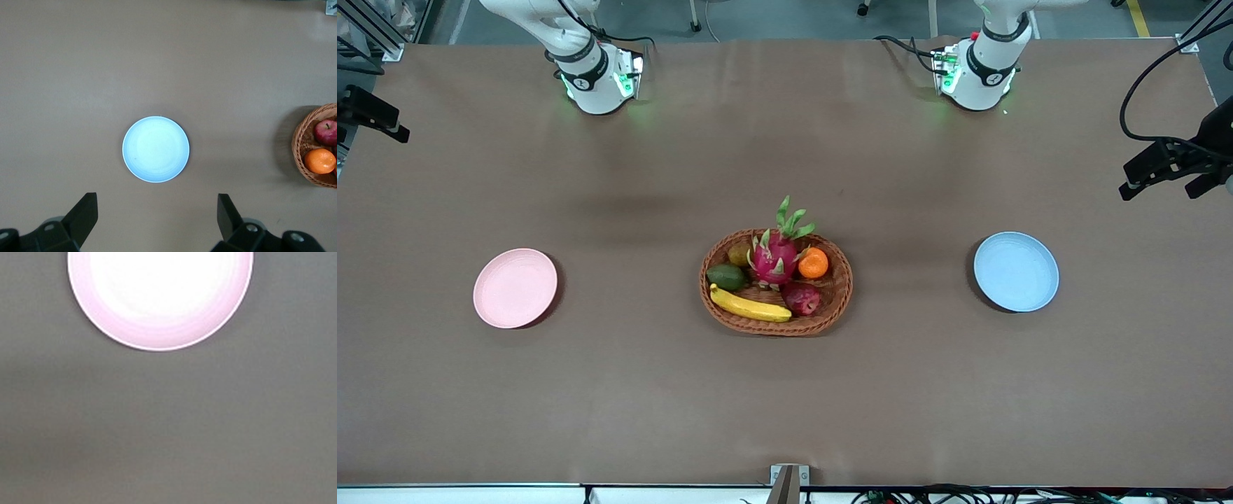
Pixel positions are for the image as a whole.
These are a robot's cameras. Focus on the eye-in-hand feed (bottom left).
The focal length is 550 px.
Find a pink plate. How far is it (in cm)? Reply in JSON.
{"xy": [159, 255], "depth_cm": 59.7}
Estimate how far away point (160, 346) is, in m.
0.602
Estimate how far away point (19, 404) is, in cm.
64.1
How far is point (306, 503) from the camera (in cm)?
66.3
